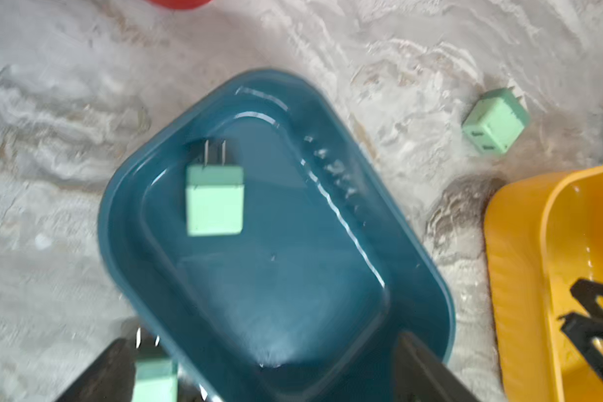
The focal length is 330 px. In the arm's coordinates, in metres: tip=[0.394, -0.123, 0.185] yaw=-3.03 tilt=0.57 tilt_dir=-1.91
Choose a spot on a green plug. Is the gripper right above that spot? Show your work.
Green plug: pixel (213, 199)
Spot straight below the gripper: (205, 237)
Offset right in the picture ~ 0.001 m
Offset up in the picture ~ 0.029 m
Picture right, in the arm's axes = (cos(yaw), sin(yaw)) = (cos(-3.03), sin(-3.03)) = (-0.994, -0.111)
Picture up, in the arm's axes = (-sin(yaw), cos(yaw)) = (0.111, -0.994)
Move = offset right * picture right + offset up * picture up = 0.001 * (-0.994, -0.111) + 0.029 * (0.111, -0.994) = (0.002, -0.029) m
Target = tip + move = (0.394, -0.123) + (0.002, -0.029) = (0.396, -0.152) m
Length of the move = sqrt(0.002**2 + (-0.029)**2) = 0.029 m
Lined up (within 0.02 m)? 0.029 >= 0.02, so no
